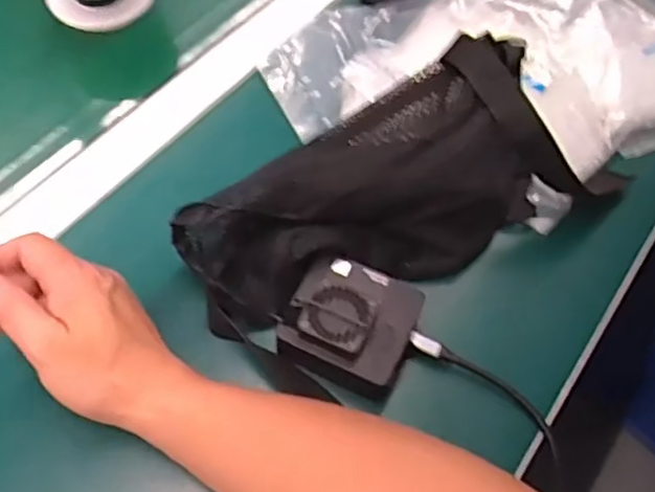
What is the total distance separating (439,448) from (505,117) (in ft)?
0.710

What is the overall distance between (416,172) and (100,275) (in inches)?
7.86

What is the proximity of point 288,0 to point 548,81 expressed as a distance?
251 millimetres

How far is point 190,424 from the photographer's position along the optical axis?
13.43 inches

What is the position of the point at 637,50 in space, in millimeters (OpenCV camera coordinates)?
(258, -162, 540)

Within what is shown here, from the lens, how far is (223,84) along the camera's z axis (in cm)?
53.9

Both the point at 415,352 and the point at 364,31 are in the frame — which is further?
the point at 364,31

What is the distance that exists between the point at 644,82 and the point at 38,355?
0.485 m

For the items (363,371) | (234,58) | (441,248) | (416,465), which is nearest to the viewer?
(416,465)

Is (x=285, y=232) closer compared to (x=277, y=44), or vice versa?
(x=285, y=232)

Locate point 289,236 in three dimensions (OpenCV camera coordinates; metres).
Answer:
(-0.025, -0.006, 0.418)

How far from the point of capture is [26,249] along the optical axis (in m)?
0.370

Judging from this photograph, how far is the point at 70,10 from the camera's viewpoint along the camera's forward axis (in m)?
0.576

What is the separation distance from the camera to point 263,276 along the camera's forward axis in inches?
16.38

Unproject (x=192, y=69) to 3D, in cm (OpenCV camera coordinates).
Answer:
(-11.5, -15.0, 55.0)

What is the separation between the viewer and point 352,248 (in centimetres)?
42.7

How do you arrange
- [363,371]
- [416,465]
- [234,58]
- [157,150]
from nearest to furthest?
[416,465] < [363,371] < [157,150] < [234,58]

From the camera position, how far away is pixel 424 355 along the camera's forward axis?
42.3 centimetres

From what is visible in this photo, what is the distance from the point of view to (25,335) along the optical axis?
1.137 feet

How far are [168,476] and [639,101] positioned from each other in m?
0.446

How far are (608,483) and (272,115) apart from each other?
1.143 meters

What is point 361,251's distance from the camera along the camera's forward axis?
429 mm
